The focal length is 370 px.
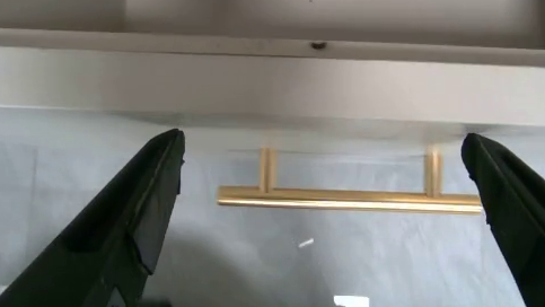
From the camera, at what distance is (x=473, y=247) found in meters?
0.26

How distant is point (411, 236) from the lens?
0.27 meters

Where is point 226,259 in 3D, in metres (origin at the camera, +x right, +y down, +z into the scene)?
(-0.034, 0.078, 0.277)

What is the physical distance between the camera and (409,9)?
279 millimetres

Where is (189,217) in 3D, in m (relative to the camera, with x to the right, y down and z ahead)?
(-0.062, 0.047, 0.279)

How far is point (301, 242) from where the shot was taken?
27.1cm

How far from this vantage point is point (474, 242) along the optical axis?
263 millimetres

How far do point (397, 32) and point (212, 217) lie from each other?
0.657 feet

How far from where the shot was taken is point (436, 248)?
26.6 centimetres

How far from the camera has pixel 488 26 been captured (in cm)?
27.6

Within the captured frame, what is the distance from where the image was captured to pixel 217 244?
0.911ft

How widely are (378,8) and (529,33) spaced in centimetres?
12.1

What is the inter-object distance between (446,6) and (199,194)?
0.24 metres

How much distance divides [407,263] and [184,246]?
0.17m

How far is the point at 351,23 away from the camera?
28.1 centimetres

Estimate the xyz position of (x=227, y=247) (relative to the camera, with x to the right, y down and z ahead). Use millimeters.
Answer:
(-33, 70, 276)

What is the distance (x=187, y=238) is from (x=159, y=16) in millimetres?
164
